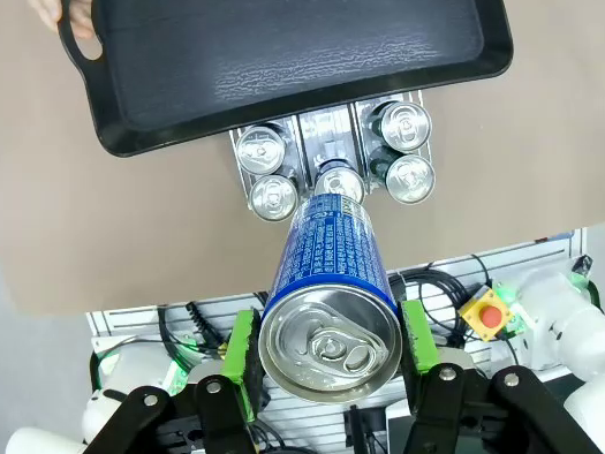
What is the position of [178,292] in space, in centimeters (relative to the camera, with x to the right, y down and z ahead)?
(-18.9, 10.0, 61.2)

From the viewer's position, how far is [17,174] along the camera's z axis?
57.2 cm

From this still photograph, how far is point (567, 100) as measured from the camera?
0.520 m

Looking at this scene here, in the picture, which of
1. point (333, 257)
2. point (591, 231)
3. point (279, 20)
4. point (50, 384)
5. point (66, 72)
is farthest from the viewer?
point (50, 384)

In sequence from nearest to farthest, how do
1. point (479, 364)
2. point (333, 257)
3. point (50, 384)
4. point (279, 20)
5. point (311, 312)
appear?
point (311, 312)
point (333, 257)
point (279, 20)
point (479, 364)
point (50, 384)

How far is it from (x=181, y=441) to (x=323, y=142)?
470mm

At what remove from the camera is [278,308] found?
0.464ft

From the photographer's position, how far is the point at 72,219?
1.927 feet

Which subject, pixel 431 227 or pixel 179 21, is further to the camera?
pixel 431 227

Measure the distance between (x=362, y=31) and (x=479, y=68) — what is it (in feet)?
0.373

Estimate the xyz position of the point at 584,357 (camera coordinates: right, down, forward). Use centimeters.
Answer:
(43.8, 20.6, 52.2)

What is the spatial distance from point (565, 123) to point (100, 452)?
2.174 feet

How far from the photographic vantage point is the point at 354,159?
1.796 feet

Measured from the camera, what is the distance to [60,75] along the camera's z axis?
1.735 feet

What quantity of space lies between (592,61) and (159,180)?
68.6 centimetres

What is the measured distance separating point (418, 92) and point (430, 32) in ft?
0.574

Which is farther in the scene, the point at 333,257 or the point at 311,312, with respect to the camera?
the point at 333,257

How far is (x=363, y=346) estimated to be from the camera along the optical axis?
0.137m

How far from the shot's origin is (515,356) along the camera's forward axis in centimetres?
72.5

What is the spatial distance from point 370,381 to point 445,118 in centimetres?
47.5

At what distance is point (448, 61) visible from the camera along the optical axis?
13.75 inches

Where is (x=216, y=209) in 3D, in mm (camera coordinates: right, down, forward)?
(-121, -25, 576)
